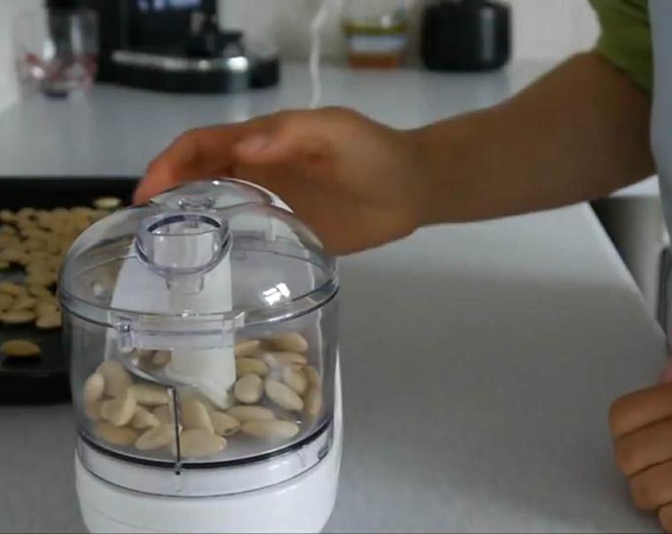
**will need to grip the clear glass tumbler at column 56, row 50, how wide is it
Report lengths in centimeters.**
8.0

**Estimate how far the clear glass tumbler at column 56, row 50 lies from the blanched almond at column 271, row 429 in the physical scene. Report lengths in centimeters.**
94.5

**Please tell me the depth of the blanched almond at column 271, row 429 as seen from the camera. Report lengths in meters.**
0.745

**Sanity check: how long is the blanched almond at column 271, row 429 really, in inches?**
0.9

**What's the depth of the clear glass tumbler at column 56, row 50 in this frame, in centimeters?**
162.4

